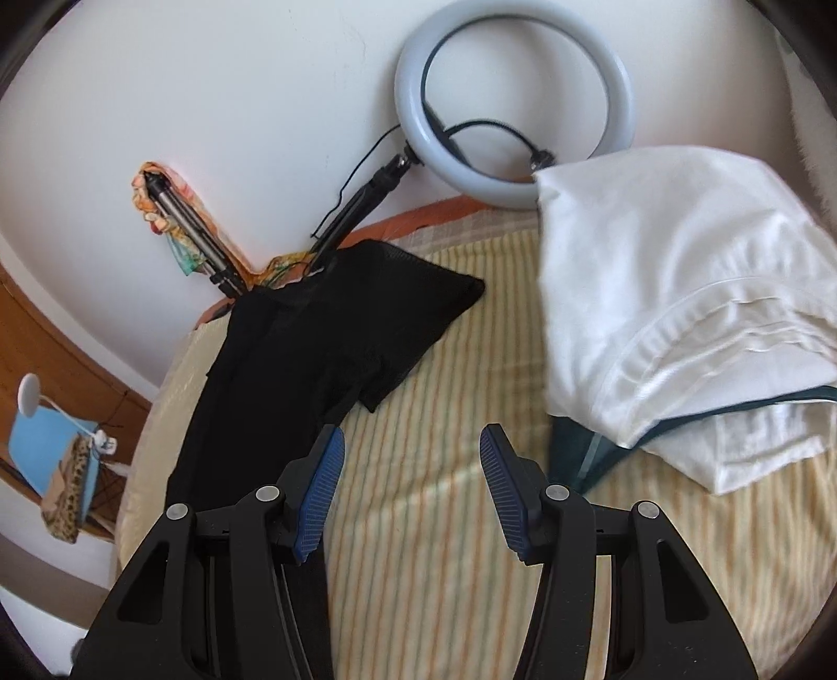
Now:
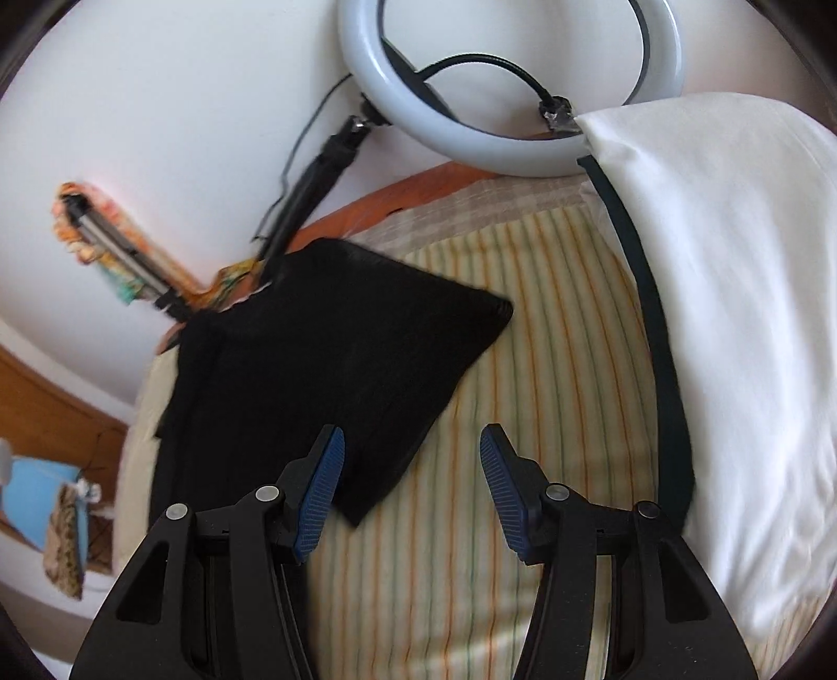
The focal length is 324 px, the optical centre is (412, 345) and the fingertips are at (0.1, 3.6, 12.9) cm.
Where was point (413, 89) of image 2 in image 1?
[441, 142]
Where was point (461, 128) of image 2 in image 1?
[472, 172]
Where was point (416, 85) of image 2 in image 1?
[443, 139]
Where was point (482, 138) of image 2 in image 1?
[486, 180]
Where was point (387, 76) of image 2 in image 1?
[424, 130]
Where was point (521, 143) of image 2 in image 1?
[512, 185]
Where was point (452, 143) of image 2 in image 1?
[465, 182]
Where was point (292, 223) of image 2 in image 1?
[344, 227]
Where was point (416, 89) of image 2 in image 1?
[443, 142]
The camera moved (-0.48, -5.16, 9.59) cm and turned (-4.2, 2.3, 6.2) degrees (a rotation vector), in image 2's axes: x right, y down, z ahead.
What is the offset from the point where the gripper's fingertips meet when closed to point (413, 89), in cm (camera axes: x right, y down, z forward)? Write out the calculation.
In image 1: (441, 142)
Lens distortion: too large to triangulate
Estimated depth ≈ 16.7 cm
Right of the camera ≈ 0.1 cm
Down from the camera ≈ -17.3 cm
Offset = (right, down, depth) - fingertips = (0.1, -17.3, 16.7) - (0.1, 3.6, 12.9) = (0.0, -20.9, 3.8) cm
Would closing now pinch that exact spot? no
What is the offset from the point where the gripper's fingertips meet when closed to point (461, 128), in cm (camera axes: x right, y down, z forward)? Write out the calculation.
In image 1: (472, 172)
Lens distortion: too large to triangulate
Estimated depth ≈ 17.1 cm
Right of the camera ≈ 3.1 cm
Down from the camera ≈ -13.9 cm
Offset = (right, down, depth) - fingertips = (3.1, -13.9, 17.1) - (0.1, 3.6, 12.9) = (3.0, -17.5, 4.2) cm
Would closing now pinch that exact spot? no
